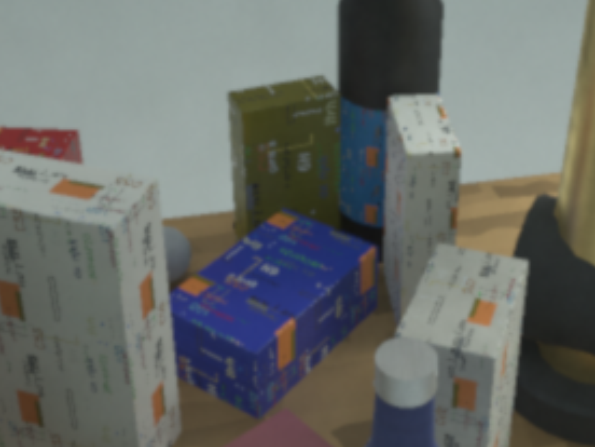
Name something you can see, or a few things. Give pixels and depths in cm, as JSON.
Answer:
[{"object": "box", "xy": [50, 301], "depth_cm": 69.1}]

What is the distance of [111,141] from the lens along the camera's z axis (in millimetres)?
2430

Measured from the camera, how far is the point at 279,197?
93.7 centimetres

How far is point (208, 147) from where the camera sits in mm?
2399

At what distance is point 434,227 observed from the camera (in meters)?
0.828

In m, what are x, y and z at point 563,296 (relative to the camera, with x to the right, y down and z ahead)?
(0.184, 0.051, 0.745)

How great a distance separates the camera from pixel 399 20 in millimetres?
837

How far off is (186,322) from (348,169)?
0.698 ft

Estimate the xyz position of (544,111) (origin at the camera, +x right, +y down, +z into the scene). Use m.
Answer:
(0.585, -0.265, 2.514)

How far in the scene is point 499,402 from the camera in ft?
2.114

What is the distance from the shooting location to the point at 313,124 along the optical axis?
0.909m

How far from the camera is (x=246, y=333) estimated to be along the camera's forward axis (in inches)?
31.29
